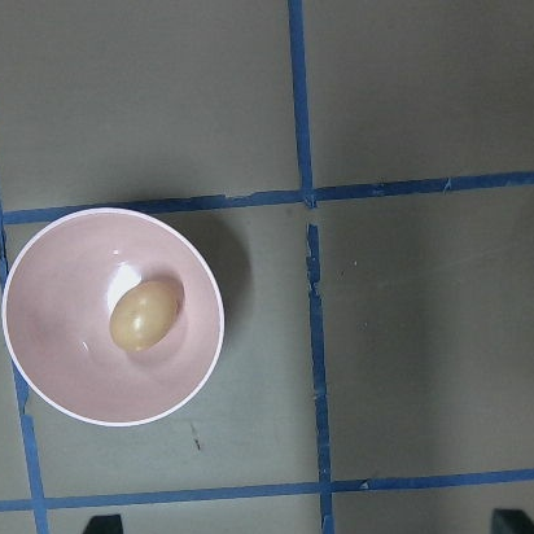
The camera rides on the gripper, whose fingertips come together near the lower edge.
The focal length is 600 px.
left or right from the jaws to the pink bowl at [75, 268]:
Left.
fingertip-to-egg at [144, 314] lateral offset:
Left: 92 mm.
jaw tips to the egg at [144, 314] forward along the approach axis:
271 mm.
camera depth of the pink bowl at [75, 268]:
442 mm.
